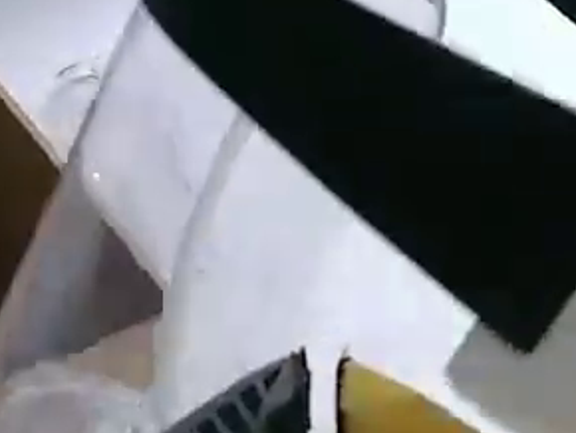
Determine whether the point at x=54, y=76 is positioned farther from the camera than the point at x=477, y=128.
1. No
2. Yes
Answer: 2
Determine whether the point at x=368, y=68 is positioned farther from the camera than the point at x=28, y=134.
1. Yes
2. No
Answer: 2
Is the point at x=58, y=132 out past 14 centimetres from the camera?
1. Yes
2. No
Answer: 1
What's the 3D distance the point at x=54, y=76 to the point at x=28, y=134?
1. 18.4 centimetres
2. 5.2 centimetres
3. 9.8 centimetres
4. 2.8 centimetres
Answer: 3
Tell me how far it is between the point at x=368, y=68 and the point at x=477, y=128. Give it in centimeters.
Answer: 1.5 centimetres
